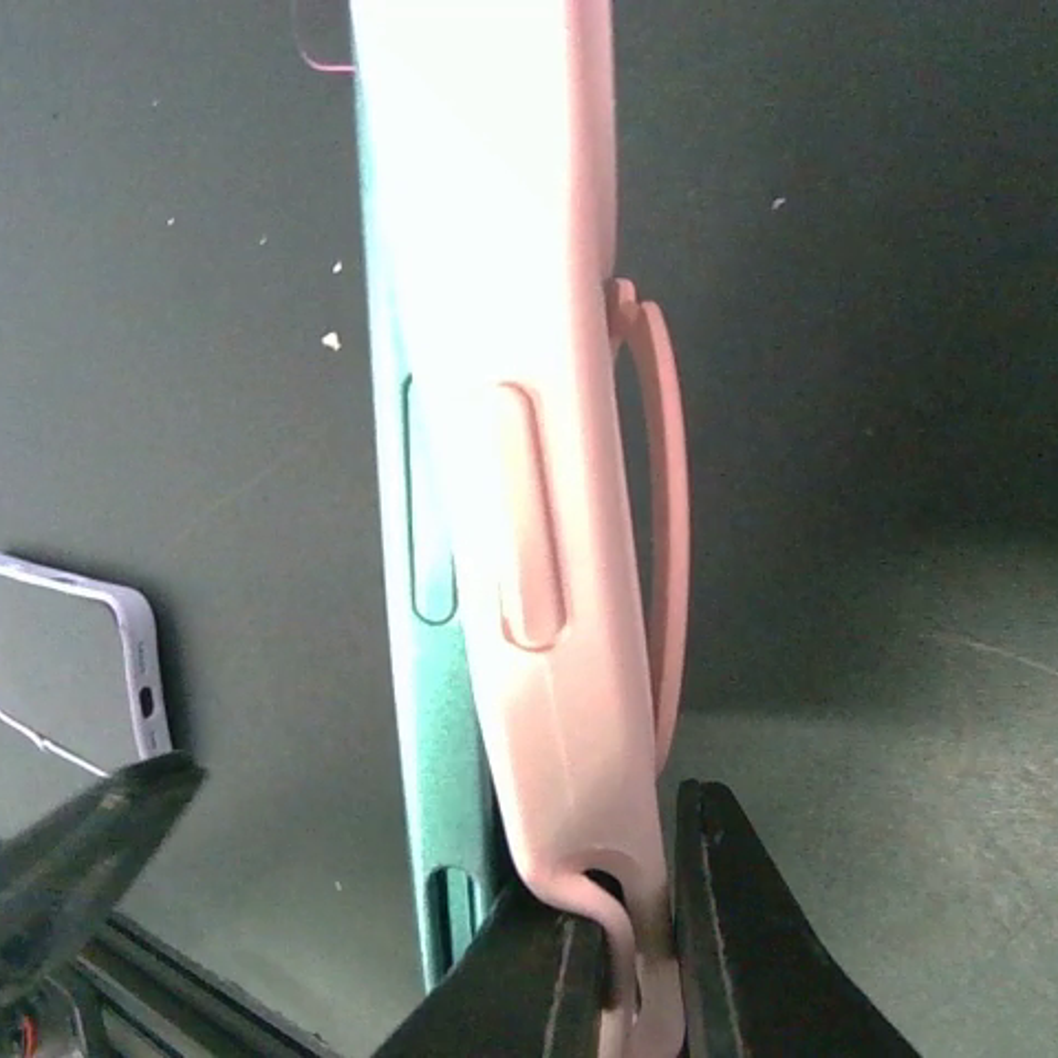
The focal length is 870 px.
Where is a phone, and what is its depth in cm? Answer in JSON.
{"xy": [67, 644], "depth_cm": 32.1}
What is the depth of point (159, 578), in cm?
29.2
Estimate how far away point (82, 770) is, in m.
0.367
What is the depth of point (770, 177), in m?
0.139
